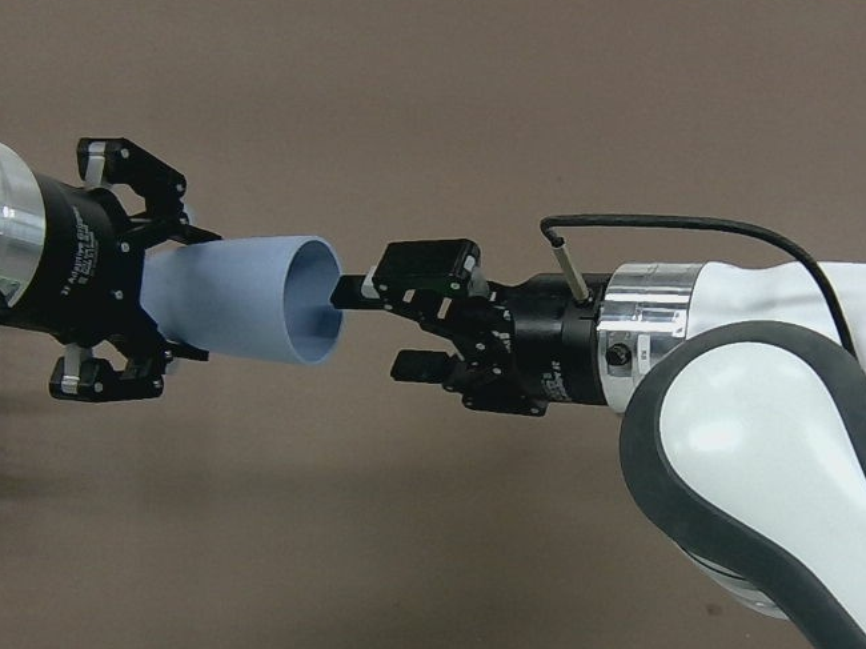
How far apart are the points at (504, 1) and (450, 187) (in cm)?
18.9
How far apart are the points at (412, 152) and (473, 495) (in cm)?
33.5
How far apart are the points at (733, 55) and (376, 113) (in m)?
0.352
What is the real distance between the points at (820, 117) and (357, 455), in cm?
54.9
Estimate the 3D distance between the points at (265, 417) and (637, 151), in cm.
43.5
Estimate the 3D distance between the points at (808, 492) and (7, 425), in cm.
79.6
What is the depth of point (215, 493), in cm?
84.5
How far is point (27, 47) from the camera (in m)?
0.880
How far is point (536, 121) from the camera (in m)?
0.877
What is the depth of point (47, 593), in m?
0.828
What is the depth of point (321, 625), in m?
0.836
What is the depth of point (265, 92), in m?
0.877
